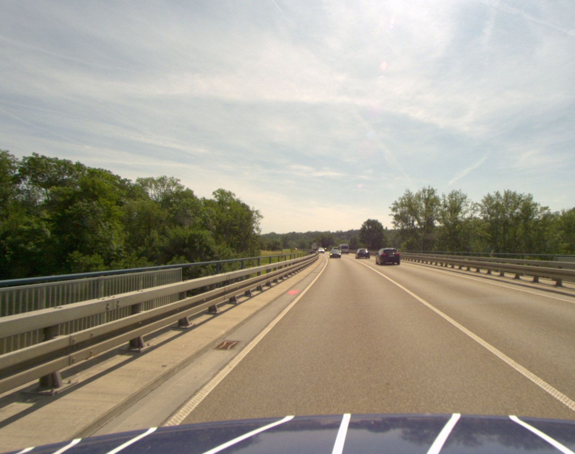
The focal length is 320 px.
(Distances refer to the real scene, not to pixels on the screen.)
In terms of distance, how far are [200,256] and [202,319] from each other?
5136 centimetres

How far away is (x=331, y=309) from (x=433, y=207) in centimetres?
7282

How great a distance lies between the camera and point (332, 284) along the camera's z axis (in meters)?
14.7

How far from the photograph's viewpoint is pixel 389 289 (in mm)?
11690

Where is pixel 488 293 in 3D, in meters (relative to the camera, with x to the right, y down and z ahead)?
(6.65, 2.15, 9.44)

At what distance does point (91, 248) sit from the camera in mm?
53525

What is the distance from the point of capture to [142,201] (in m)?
82.6

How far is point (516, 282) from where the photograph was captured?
1131 cm

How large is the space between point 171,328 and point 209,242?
5482cm

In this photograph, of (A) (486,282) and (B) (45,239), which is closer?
(A) (486,282)

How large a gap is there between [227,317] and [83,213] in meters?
53.3

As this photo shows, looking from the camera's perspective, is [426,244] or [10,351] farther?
[426,244]

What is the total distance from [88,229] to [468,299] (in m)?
63.9

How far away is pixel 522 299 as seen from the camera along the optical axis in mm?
8151

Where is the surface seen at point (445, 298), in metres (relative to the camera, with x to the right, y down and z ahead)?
(4.92, 2.19, 9.07)

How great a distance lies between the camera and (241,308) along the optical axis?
8.88 m

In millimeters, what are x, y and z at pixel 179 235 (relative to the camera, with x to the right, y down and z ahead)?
(-16587, 1614, 56788)

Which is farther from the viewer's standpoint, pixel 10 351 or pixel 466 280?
pixel 466 280

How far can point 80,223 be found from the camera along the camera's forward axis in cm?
5316

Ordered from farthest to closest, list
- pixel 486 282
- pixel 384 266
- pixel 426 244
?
pixel 426 244
pixel 384 266
pixel 486 282

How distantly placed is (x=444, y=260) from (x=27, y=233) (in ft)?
180

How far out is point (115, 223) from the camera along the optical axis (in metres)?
59.4

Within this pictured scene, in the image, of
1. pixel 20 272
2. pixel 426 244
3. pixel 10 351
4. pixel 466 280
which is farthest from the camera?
pixel 426 244
